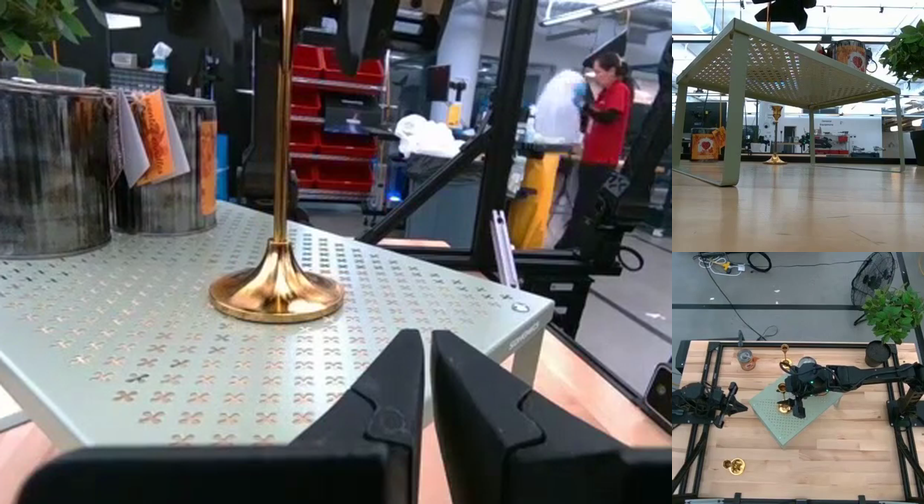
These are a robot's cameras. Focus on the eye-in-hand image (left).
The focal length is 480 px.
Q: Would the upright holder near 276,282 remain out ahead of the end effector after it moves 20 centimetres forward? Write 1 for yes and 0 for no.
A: 0
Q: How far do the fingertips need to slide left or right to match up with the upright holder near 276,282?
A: Left: 6.2 centimetres.
